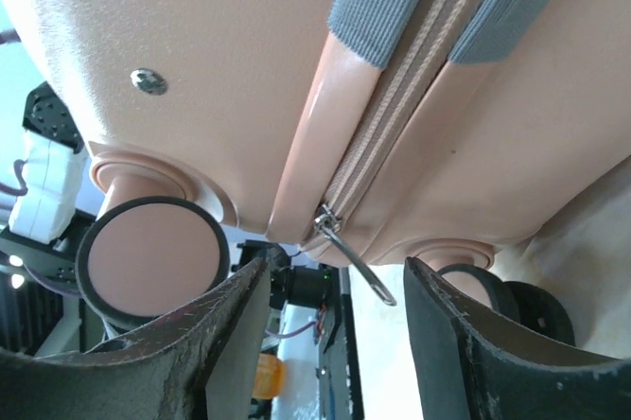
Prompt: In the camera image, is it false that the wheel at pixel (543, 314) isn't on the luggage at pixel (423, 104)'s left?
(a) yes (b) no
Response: (b)

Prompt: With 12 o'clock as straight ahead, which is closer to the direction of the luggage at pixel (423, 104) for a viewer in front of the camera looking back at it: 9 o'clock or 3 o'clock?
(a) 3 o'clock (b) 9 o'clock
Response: (b)

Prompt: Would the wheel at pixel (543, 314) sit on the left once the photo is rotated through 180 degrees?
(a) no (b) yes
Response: (b)

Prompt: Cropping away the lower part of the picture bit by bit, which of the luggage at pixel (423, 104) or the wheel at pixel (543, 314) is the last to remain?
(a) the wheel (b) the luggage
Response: (b)

